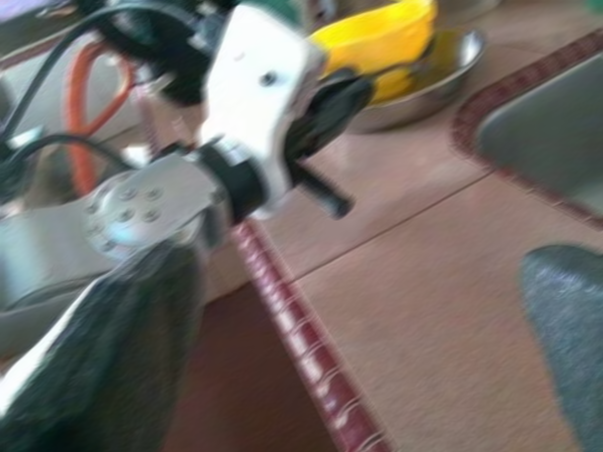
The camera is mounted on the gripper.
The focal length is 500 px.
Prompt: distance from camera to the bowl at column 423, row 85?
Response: 39.1 cm

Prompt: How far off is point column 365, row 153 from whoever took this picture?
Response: 37.4 cm

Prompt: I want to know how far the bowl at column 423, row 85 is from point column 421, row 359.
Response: 25.1 cm

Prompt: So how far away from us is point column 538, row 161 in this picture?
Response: 41.3 cm

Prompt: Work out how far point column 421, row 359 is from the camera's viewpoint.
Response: 20.9 cm

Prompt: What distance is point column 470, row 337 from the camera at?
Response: 20.9 cm

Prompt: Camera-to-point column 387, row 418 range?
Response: 19.3 cm

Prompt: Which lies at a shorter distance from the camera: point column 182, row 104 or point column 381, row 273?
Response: point column 381, row 273

